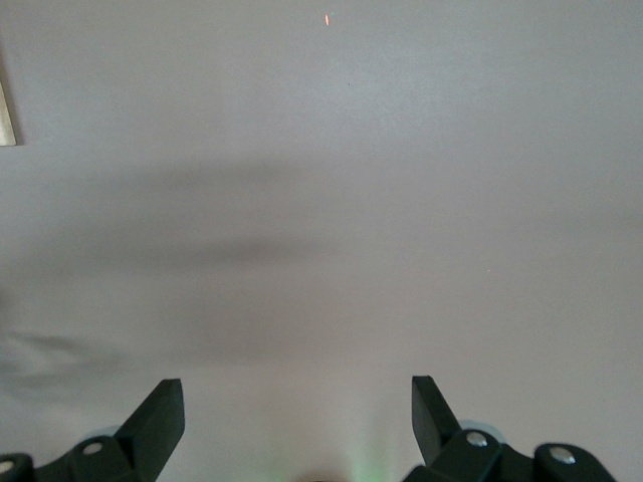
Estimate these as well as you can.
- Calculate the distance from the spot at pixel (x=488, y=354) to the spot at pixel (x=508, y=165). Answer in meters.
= 0.300
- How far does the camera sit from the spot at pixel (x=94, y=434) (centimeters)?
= 65.3
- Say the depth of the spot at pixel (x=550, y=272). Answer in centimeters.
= 58.2
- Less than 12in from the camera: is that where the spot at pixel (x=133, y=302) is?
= nope
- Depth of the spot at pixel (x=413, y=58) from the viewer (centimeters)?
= 49.7
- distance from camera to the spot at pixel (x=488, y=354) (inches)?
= 24.4
